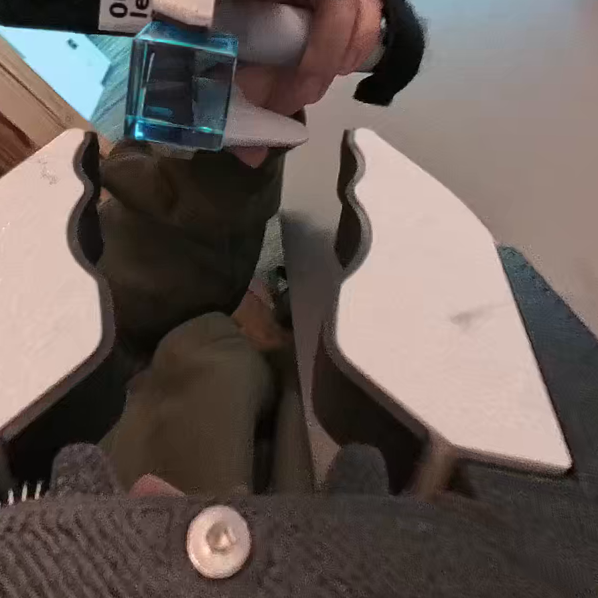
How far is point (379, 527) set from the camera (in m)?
0.06

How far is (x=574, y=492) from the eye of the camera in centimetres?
7.0

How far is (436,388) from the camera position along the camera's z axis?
0.249 feet

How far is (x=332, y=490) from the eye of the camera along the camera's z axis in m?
0.07

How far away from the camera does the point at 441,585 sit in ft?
0.19

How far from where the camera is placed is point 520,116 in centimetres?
33.9

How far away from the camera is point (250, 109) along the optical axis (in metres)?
0.19

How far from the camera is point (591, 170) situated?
11.43 inches
